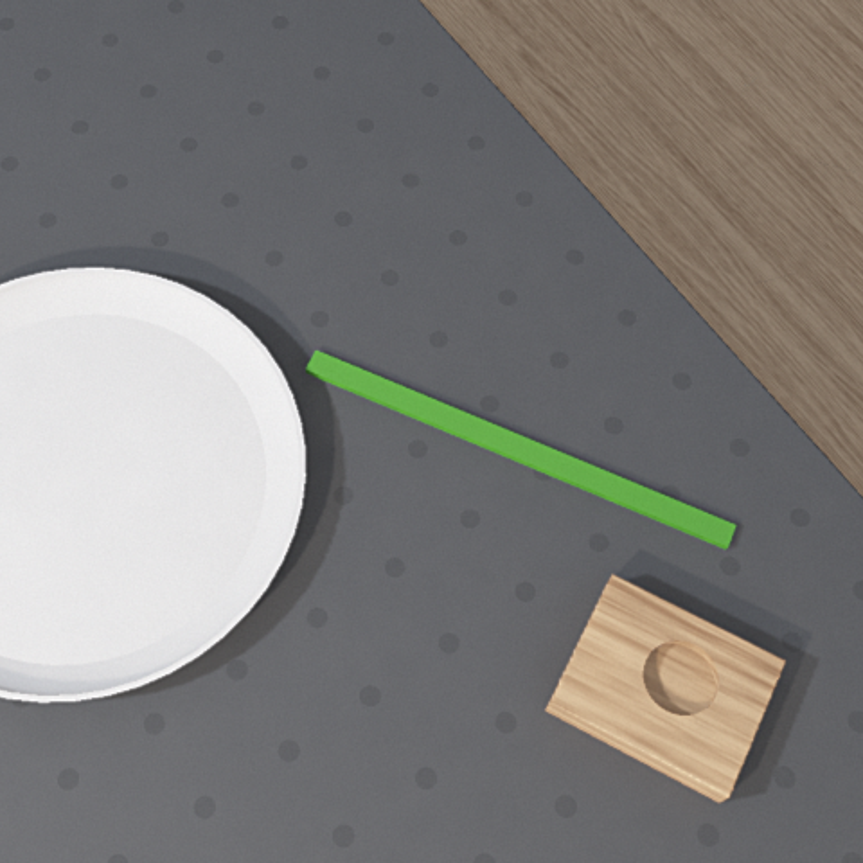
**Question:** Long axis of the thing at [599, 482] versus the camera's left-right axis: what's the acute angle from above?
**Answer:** 24°

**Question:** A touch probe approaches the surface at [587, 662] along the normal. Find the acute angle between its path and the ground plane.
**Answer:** 90°

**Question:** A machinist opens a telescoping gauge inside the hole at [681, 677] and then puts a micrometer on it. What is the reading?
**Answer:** 3.1 cm

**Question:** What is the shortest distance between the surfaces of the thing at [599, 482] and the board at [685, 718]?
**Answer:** 3.7 cm

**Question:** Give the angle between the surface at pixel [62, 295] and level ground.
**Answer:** 32°

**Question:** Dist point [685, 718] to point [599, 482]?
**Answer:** 11.1 cm

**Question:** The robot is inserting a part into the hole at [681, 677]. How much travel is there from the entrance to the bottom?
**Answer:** 0.7 cm

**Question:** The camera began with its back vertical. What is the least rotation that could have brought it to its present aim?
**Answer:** 66°

